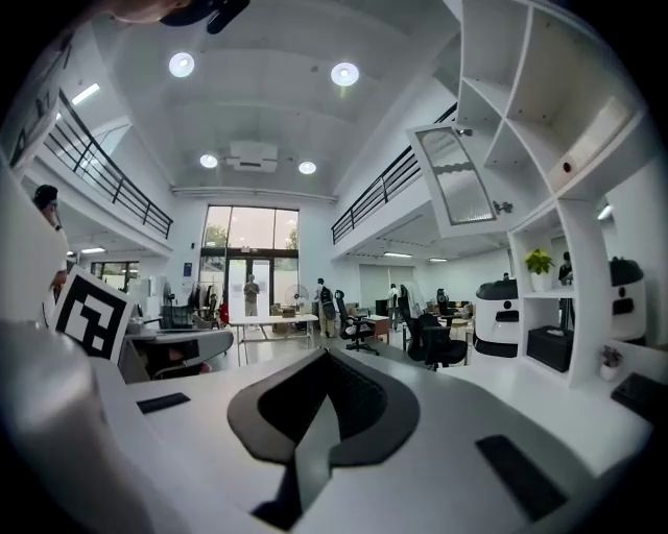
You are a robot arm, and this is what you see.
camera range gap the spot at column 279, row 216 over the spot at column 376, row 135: 2.3 m.
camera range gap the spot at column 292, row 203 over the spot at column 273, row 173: 0.7 m.
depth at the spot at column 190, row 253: 4.0 m.
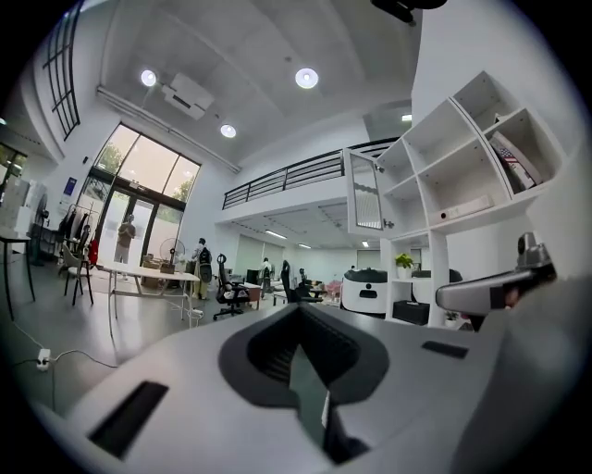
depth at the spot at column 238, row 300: 2.1 m.
